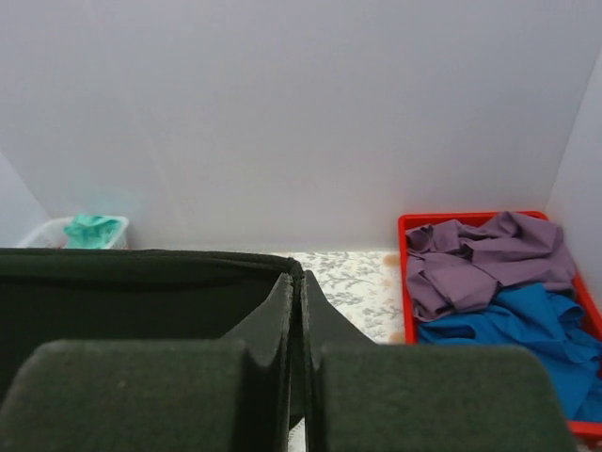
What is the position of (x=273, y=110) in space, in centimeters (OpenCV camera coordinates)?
(-5.3, -22.6, 69.8)

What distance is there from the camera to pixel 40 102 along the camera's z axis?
760 mm

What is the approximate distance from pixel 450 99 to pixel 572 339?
42.2 centimetres

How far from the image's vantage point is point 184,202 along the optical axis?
0.880m

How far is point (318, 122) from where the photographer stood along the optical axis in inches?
27.56

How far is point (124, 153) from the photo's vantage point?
0.814 metres

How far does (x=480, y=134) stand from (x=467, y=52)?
0.493 ft

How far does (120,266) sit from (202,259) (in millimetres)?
50

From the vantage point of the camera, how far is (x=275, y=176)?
793mm

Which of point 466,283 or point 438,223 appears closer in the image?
point 466,283

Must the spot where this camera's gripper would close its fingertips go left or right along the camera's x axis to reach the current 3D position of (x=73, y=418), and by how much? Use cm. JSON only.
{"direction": "left", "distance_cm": 1.8}

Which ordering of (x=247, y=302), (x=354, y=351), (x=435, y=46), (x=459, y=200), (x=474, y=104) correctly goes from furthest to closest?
(x=459, y=200) > (x=474, y=104) > (x=435, y=46) > (x=247, y=302) > (x=354, y=351)

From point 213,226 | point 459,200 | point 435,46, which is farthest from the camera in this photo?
point 213,226

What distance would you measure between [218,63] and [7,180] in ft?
2.052

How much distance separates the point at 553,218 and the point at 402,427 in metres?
0.830

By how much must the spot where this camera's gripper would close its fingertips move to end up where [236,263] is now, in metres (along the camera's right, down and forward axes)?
(-0.030, -0.003, 0.031)

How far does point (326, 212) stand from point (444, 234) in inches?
9.95

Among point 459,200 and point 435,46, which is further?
point 459,200

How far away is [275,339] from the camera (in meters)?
0.080

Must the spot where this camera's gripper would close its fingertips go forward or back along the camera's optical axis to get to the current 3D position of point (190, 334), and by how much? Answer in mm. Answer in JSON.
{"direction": "forward", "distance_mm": 56}

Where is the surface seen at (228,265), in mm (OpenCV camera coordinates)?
(-36, 17, 182)

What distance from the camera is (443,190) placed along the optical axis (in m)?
0.754

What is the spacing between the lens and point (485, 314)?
58.8 cm

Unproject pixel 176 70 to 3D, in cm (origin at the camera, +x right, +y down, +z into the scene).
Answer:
(-23.0, -29.4, 67.4)

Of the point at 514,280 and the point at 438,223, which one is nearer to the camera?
the point at 514,280

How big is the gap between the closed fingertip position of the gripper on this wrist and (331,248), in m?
0.741

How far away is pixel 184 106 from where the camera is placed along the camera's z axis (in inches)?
28.37
